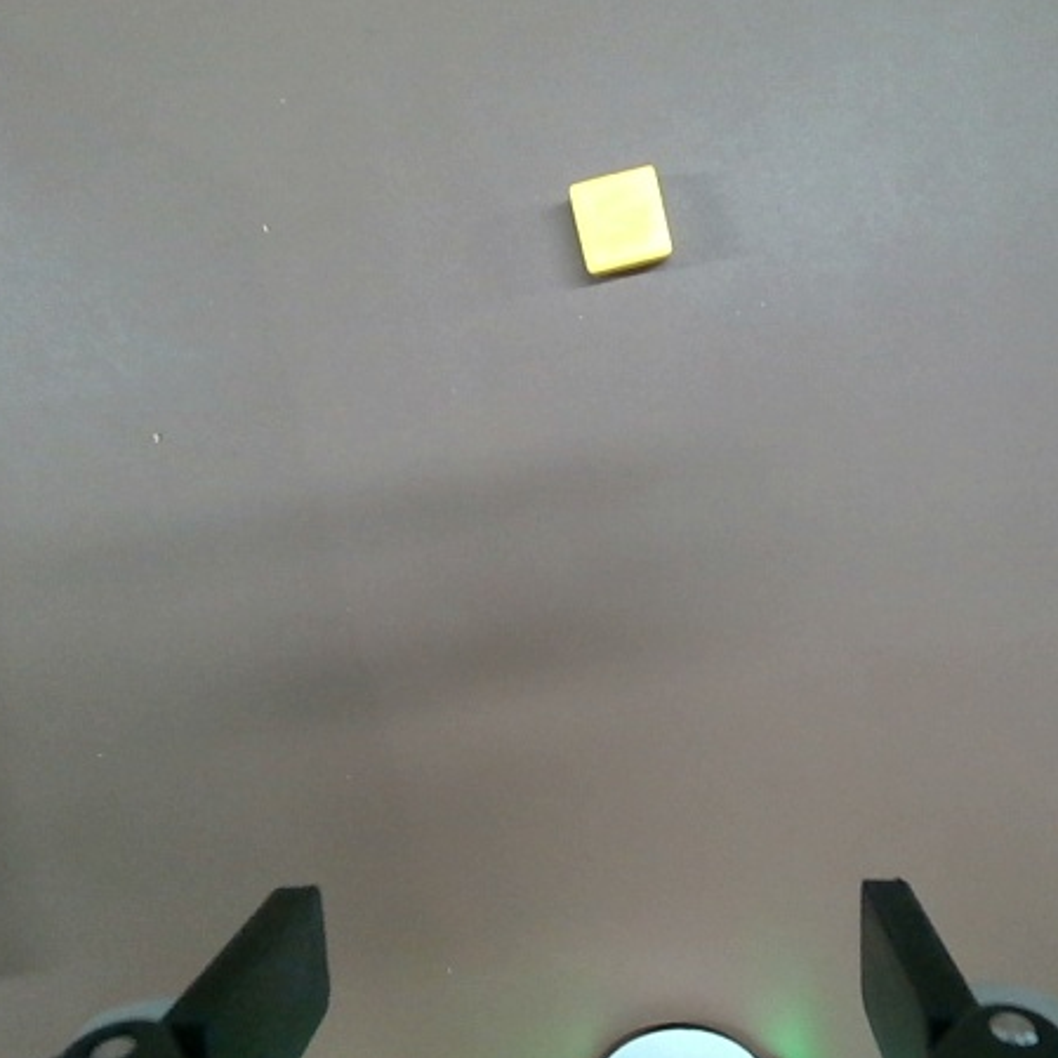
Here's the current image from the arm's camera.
A grasp on the small yellow cube block requires a jaw opening of about 4.9 cm.
The estimated depth of the small yellow cube block from the camera is 51.4 cm.
